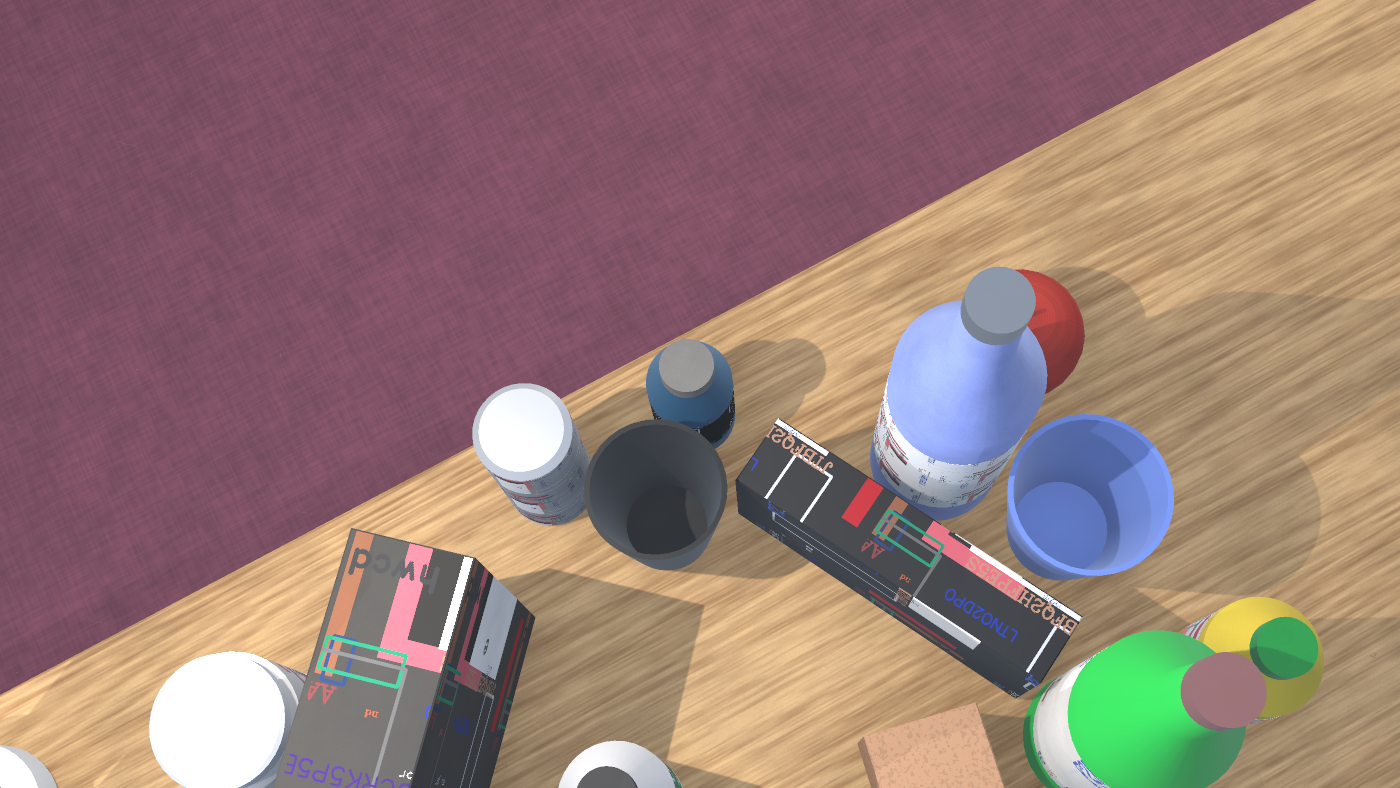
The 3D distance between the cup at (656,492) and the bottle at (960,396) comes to 26.8 centimetres.
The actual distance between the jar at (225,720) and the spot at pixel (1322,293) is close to 67.9 centimetres.
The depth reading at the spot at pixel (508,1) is 186.6 centimetres.
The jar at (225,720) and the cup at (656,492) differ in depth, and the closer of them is the jar.
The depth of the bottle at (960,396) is 78.9 centimetres.
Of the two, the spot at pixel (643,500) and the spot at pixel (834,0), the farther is the spot at pixel (834,0).
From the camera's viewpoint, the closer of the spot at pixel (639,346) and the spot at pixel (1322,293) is the spot at pixel (1322,293).
